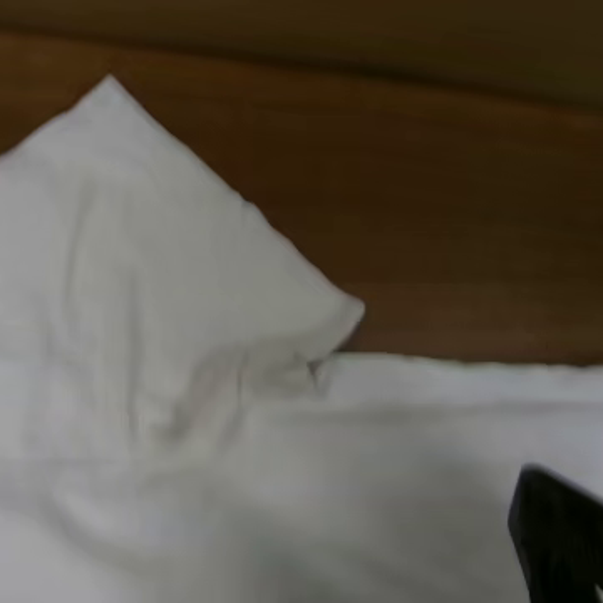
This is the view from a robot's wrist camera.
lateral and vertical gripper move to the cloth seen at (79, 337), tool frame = Left 3.1 in, then down 1.9 in.
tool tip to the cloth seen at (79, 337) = 6.6 in.
